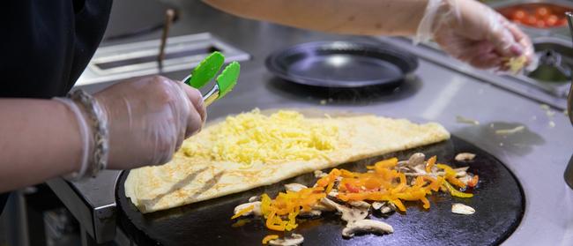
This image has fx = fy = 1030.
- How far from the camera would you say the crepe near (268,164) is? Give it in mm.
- About 1185 millimetres.
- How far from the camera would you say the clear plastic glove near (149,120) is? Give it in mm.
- About 965 millimetres.
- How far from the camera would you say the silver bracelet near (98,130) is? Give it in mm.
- About 933 millimetres.
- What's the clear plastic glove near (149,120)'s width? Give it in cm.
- About 9.7 centimetres.
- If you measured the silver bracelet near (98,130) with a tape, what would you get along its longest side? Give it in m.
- About 0.071 metres.
